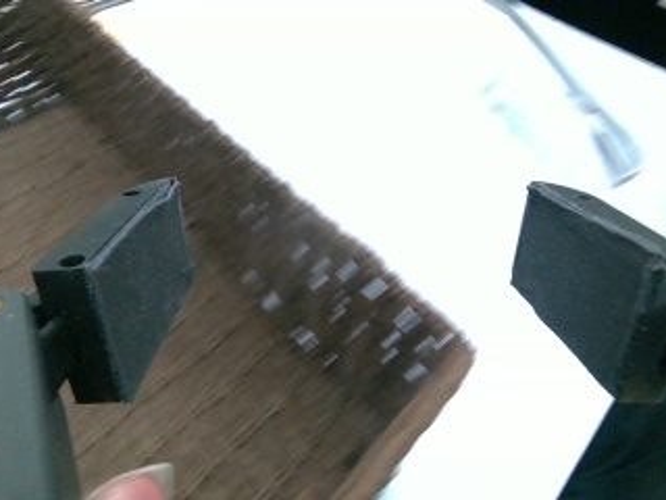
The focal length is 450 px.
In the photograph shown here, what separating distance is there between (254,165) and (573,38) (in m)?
0.530

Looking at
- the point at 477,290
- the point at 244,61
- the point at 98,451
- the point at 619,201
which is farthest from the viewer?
the point at 244,61

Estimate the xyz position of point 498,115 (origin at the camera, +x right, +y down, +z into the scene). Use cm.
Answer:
(16.1, -13.1, 44.2)

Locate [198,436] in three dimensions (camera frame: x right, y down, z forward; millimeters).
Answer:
(-70, 97, 233)

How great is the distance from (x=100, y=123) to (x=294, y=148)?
14.7 centimetres

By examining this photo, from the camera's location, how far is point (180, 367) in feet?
0.828

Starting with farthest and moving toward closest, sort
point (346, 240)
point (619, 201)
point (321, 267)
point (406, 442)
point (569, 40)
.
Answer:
point (569, 40) > point (619, 201) > point (321, 267) > point (346, 240) > point (406, 442)

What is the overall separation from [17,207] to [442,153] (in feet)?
1.081

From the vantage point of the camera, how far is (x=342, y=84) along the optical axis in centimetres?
44.0

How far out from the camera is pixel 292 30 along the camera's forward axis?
0.488 metres

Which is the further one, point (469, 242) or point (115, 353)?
point (469, 242)

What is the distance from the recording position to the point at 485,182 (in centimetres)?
38.4

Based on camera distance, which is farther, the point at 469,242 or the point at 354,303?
the point at 469,242

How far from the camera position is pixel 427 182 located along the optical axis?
0.375 metres

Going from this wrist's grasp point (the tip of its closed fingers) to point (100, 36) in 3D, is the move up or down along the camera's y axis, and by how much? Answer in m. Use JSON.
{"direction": "up", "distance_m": 0.111}

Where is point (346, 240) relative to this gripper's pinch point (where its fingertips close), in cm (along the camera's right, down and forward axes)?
(0.2, 0.1, 6.5)

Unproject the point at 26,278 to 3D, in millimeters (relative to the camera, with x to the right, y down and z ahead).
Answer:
(-188, 17, 272)

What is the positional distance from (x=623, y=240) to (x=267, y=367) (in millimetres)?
213

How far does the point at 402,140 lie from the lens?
402 mm

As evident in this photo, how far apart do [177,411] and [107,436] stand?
36mm

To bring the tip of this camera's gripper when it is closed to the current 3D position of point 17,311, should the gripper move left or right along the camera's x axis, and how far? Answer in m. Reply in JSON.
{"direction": "left", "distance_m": 0.051}

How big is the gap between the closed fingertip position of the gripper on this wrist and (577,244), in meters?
0.049

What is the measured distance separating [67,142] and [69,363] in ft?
1.062

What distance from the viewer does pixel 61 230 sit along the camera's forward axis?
11.61 inches

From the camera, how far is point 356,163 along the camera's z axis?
376 millimetres

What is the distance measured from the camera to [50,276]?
0.226ft

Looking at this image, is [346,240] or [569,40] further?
[569,40]
